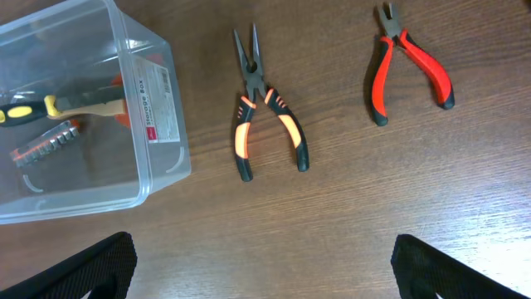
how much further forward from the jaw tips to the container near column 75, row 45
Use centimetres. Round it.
Estimated 22 cm.
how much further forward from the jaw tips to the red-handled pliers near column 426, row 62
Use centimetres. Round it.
Estimated 18 cm.
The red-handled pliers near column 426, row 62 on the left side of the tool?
no
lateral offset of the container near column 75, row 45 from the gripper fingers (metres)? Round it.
It's 0.20 m to the left.
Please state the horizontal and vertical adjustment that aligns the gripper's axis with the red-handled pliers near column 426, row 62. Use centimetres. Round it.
You'd move 15 cm to the right and 4 cm up.
